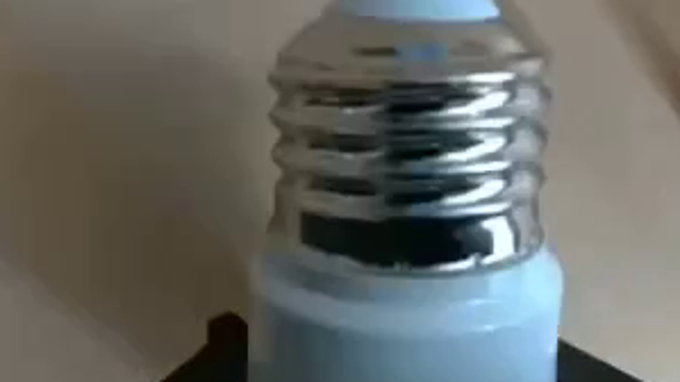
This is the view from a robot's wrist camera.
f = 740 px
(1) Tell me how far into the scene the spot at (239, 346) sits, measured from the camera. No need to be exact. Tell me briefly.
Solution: In this image, the depth of the spot at (239, 346) is roughly 95mm.
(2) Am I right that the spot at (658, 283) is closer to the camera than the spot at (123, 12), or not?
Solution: Nope
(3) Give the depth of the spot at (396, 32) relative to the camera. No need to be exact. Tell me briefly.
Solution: The distance from the camera to the spot at (396, 32) is 70mm.
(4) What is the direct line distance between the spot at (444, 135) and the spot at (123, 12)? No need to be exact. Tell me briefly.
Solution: A string stretched from the spot at (444, 135) to the spot at (123, 12) would measure 46mm.
